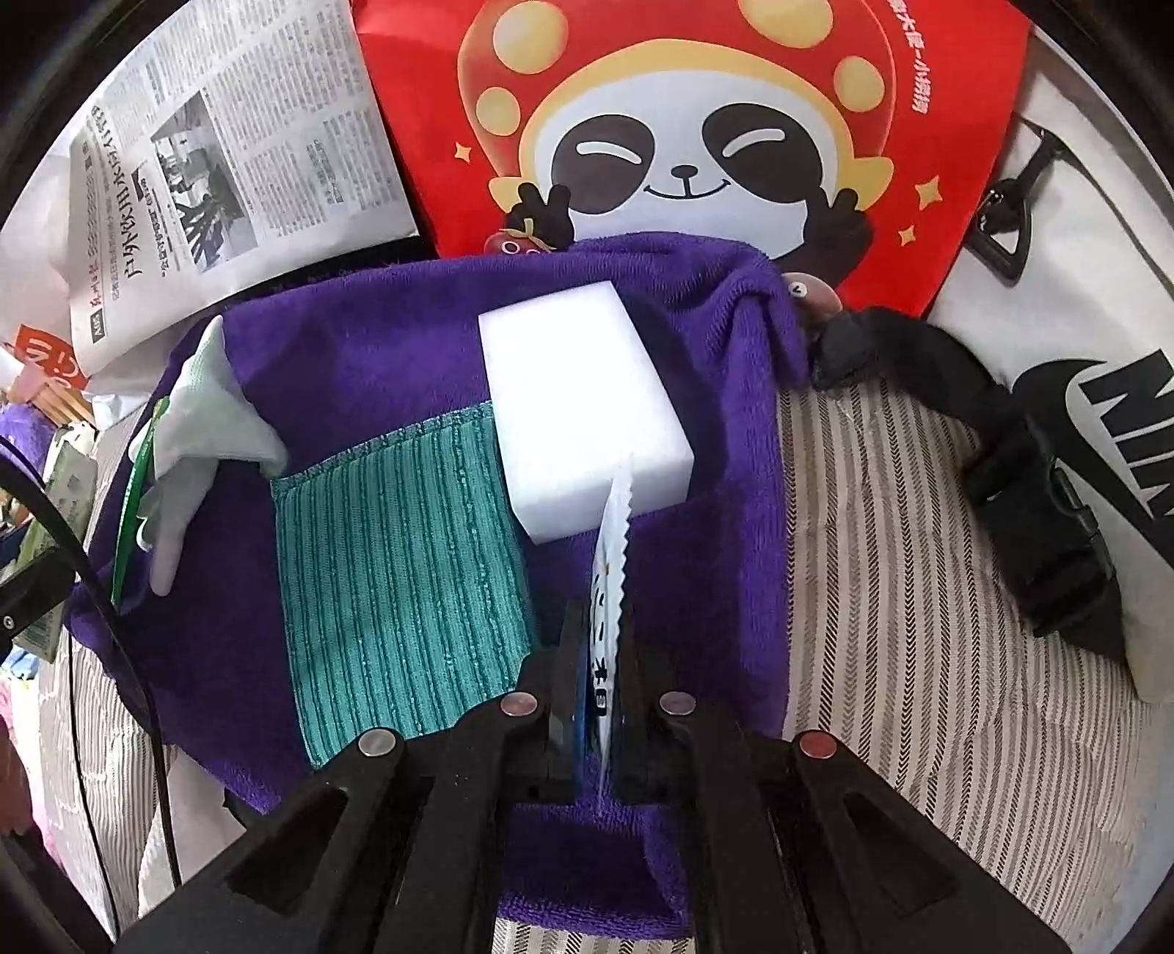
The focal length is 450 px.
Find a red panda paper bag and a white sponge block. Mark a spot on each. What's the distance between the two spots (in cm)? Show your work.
Red panda paper bag: pixel (698, 133), depth ≈ 10.9 cm
White sponge block: pixel (580, 419), depth ≈ 12.5 cm
Offset across the image ≈ 10.4 cm
Depth offset = 12.5 - 10.9 = 1.6 cm
Straight-line distance = √(offset across the image² + depth offset²) = √(10.4² + 1.6²) = 10.5 cm
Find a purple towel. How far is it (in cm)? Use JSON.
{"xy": [382, 353], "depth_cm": 18.7}
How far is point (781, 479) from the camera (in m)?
0.111
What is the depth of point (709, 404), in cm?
15.1
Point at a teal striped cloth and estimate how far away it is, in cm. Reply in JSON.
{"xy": [397, 580], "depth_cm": 12.2}
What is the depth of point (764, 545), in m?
0.104
